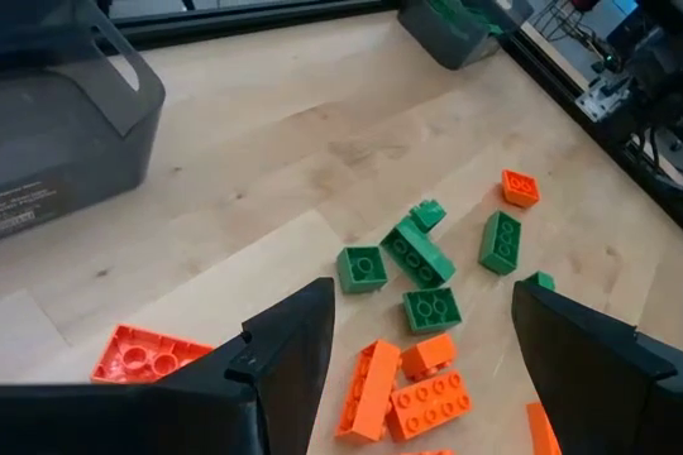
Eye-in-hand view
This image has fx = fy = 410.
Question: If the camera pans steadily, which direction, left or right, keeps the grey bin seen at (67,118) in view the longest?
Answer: left

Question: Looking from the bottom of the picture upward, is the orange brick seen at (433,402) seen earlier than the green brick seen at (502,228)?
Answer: yes

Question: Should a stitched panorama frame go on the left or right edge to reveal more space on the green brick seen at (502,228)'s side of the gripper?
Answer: right

